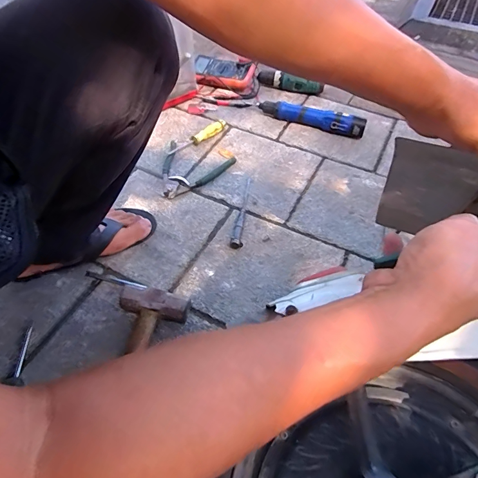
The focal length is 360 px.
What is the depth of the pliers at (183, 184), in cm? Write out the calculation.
Edges: (163, 162), (235, 162)
Real span across the view ~ 16.1 cm
Apparent span = 235 - 163 = 72 px
Depth = focal length * real span / apparent span = 360 * 16.1 / 72 = 80.5 cm
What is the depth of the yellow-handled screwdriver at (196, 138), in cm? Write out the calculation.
Edges: (167, 154), (226, 122)
Real span across the view ~ 16.3 cm
Apparent span = sqrt((226 - 167)**2 + (154 - 122)**2) = 67 px
Depth = focal length * real span / apparent span = 360 * 16.3 / 67 = 87.6 cm
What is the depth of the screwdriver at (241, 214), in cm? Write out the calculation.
Edges: (246, 179), (237, 248)
Real span across the view ~ 14.3 cm
Apparent span = sqrt((246 - 237)**2 + (248 - 179)**2) = 70 px
Depth = focal length * real span / apparent span = 360 * 14.3 / 70 = 73.5 cm
